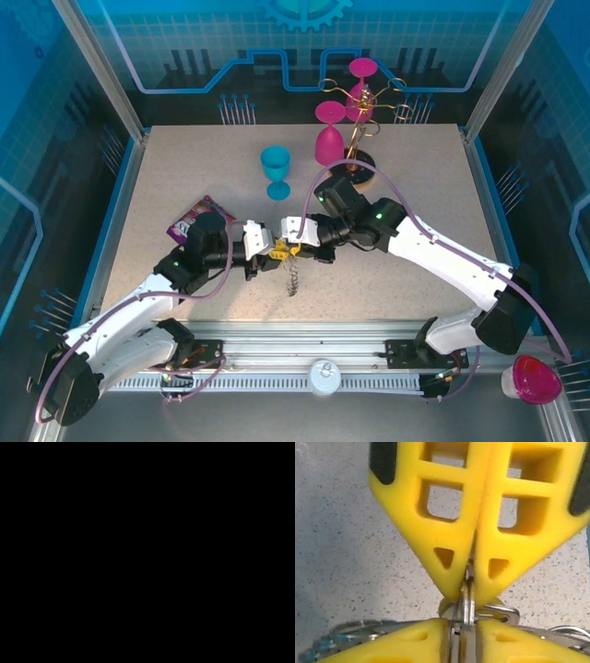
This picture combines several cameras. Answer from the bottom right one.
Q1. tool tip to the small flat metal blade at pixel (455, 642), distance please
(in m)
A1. about 0.003 m

